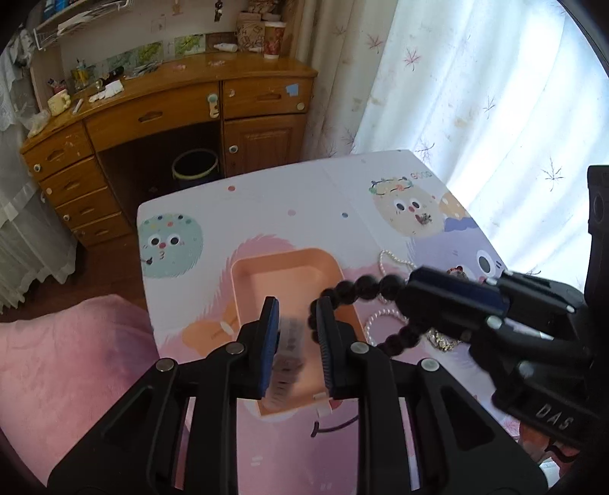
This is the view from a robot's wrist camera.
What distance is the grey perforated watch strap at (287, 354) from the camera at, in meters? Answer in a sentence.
Seen from the camera, the grey perforated watch strap at (287, 354) lies at a depth of 0.253 meters.
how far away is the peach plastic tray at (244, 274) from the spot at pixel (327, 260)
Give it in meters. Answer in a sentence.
The Euclidean distance from the spot at pixel (327, 260) to the peach plastic tray at (244, 274) measures 0.109 meters.
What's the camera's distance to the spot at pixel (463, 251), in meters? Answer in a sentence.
The range from the camera to the spot at pixel (463, 251) is 0.401 meters.
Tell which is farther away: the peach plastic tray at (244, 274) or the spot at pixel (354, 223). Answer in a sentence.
In this photo, of the peach plastic tray at (244, 274) and the spot at pixel (354, 223), the more distant one is the spot at pixel (354, 223).
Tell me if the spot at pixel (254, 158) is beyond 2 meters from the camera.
no
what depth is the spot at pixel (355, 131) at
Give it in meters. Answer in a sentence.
The image puts the spot at pixel (355, 131) at a depth of 0.687 meters.
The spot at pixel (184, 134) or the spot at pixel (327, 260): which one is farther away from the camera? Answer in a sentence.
Between the spot at pixel (327, 260) and the spot at pixel (184, 134), the one that lies farther from the camera is the spot at pixel (184, 134).
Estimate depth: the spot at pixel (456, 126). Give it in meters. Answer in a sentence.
In camera coordinates, the spot at pixel (456, 126) has a depth of 0.411 meters.
